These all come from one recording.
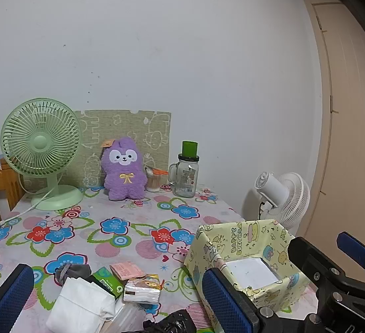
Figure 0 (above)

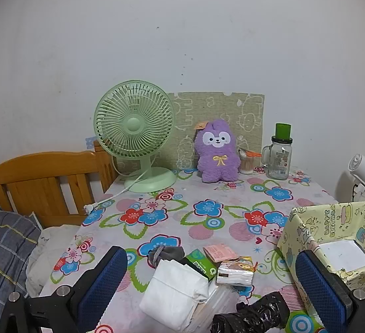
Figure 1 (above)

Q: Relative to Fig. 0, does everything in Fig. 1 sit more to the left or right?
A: right
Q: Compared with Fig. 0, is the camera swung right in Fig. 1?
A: no
